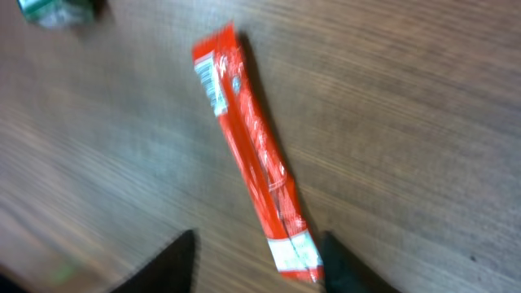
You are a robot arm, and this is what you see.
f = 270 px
Input: Of left or right, which half of the picture contains the green pack?
Output: Left.
Input: Scanning the camera image from right to left, does the green pack show up earlier than the gripper?
Output: No.
